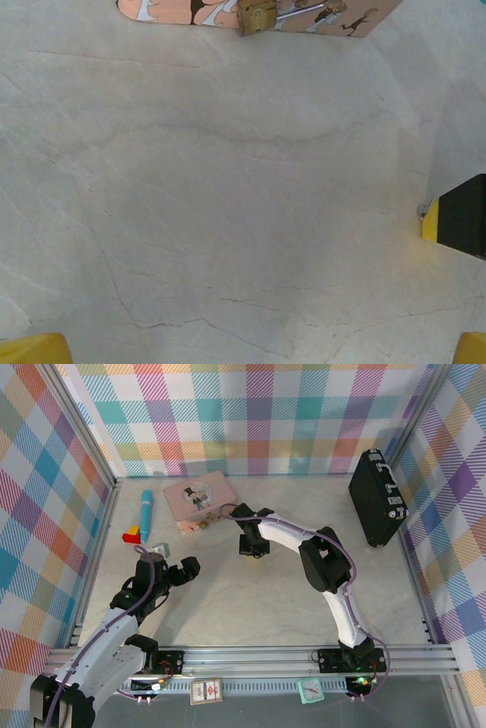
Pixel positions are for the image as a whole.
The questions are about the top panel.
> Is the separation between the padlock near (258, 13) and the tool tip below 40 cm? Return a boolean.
True
